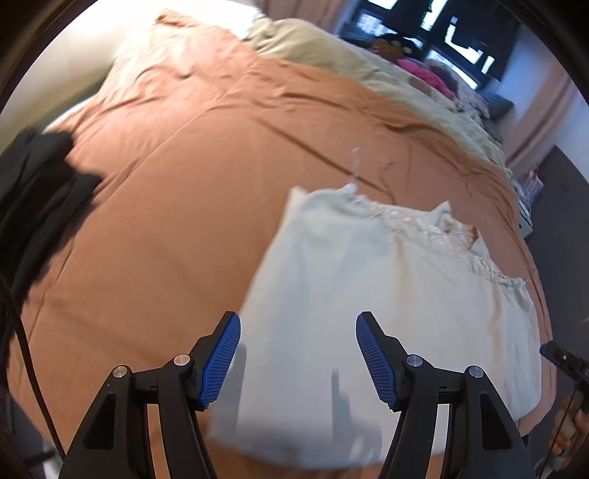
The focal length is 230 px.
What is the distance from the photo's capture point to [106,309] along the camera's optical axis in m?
0.15

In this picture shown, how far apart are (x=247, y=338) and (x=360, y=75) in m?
1.02

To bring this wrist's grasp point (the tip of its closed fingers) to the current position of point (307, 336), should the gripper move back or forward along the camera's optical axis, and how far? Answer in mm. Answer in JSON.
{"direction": "forward", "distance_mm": 52}

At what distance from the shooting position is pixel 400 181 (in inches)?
16.32

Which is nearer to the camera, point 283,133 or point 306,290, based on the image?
point 306,290

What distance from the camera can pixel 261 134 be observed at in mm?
365

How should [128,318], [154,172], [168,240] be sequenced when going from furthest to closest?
[154,172] > [168,240] > [128,318]

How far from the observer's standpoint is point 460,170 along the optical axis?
0.60 m

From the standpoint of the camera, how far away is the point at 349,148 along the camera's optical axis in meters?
0.42

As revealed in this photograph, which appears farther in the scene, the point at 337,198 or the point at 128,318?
the point at 337,198

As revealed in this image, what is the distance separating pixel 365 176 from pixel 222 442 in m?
0.42

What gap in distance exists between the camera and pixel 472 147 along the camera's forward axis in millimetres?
694

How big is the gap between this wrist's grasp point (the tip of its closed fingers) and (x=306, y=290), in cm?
7.7

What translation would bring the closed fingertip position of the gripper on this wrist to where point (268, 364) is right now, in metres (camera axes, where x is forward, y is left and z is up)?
(0.026, 0.020, -0.048)

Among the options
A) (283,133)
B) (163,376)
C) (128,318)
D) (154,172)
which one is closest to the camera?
(163,376)

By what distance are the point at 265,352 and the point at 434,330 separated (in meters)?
0.20

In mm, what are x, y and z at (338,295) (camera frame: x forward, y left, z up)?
(219, -43, -40)

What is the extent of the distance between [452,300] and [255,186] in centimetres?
32.1

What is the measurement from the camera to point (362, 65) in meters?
0.69

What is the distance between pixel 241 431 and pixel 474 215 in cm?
67.5

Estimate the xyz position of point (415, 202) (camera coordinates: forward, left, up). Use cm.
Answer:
(39.0, -23.4, 10.2)

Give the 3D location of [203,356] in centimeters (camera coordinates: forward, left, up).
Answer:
(7.7, 3.5, -3.9)

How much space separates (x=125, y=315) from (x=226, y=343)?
131mm

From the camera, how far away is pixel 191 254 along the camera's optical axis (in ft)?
0.68

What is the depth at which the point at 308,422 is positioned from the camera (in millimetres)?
140

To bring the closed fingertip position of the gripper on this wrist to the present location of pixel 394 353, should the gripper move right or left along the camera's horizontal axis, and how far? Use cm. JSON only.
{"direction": "right", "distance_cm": 3.9}

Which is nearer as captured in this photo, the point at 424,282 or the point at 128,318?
the point at 128,318
